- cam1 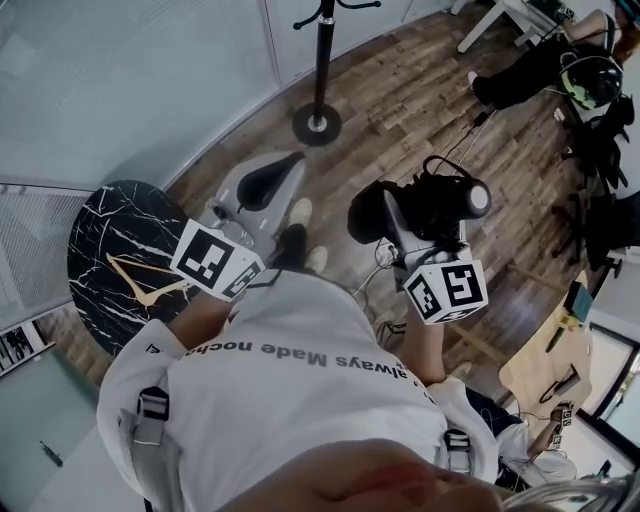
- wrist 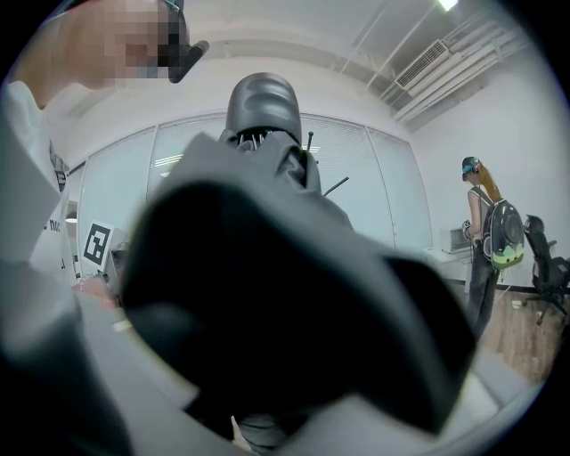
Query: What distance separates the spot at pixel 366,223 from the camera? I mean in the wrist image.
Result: That's 113 cm.
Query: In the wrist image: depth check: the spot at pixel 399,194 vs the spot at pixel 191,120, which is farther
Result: The spot at pixel 399,194 lies farther out.
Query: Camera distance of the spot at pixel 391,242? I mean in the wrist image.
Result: About 116 cm.
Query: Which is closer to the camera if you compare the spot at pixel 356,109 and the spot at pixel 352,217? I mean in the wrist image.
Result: the spot at pixel 352,217
